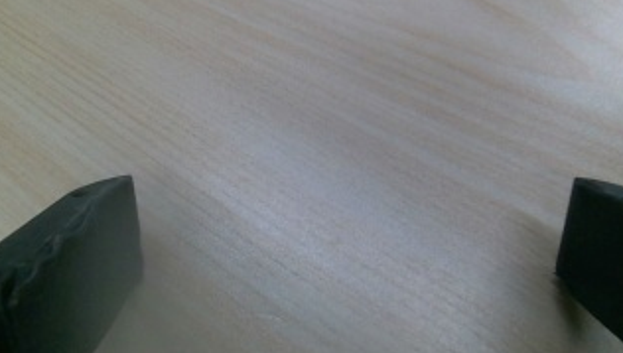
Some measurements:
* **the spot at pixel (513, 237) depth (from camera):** 10.1 cm.
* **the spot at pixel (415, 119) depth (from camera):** 11.5 cm.
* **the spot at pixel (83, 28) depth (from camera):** 12.8 cm.
